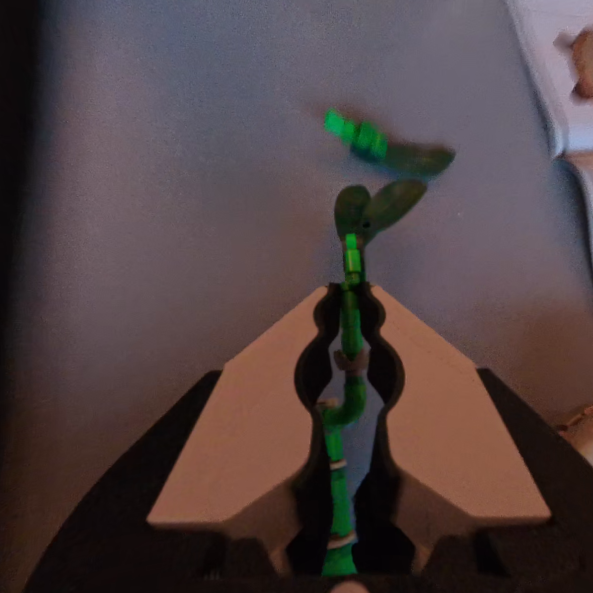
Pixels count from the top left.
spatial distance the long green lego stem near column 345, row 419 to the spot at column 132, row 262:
10.9cm
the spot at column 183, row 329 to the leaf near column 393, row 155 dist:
12.6cm
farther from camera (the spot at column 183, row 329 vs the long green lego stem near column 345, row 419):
the spot at column 183, row 329
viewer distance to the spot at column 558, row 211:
21.1cm
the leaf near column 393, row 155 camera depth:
19.7cm
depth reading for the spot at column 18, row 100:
18.2cm
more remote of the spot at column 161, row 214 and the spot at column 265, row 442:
the spot at column 161, row 214
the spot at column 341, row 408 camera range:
14.1cm
